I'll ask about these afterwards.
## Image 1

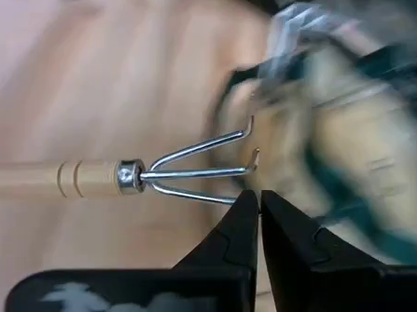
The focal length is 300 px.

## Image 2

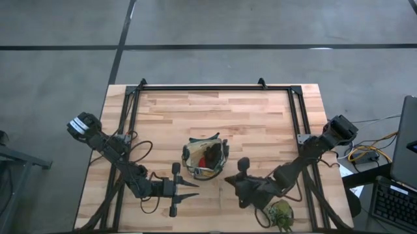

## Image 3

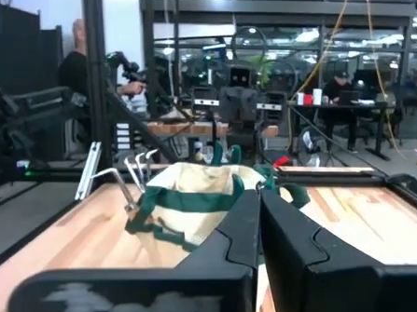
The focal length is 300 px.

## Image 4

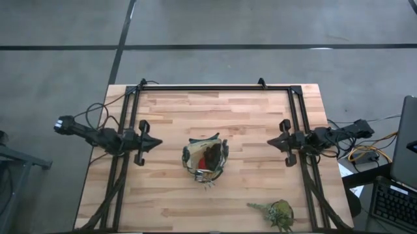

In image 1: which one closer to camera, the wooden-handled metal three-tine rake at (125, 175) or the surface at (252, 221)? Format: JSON {"answer": "surface at (252, 221)"}
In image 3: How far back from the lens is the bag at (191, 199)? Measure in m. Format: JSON {"answer_m": 0.302}
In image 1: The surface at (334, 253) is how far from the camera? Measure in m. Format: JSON {"answer_m": 0.061}
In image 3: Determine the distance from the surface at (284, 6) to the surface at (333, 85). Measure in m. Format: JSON {"answer_m": 1.277}
